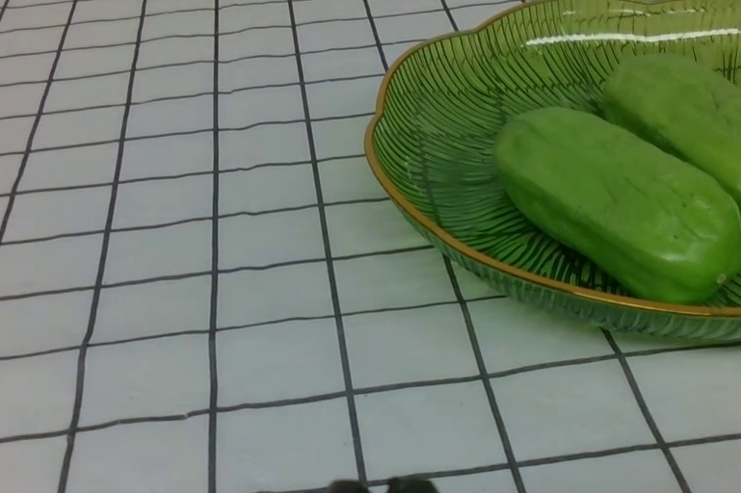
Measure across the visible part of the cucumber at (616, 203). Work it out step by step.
Physical span ≈ 4.4 cm
Endpoints: (582, 253), (656, 147)
Span in pixels = √((656 - 582)² + (253 - 147)²) = 129 px
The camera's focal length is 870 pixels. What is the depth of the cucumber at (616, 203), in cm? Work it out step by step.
Depth = focal length × physical span / span in pixels = 870 × 4.4 / 129 = 29.7 cm
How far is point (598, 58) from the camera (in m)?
0.428
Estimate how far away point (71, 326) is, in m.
0.335
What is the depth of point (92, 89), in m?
0.486
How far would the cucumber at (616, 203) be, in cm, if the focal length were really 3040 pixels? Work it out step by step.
Depth = focal length × physical span / span in pixels = 3040 × 4.4 / 129 = 103.7 cm
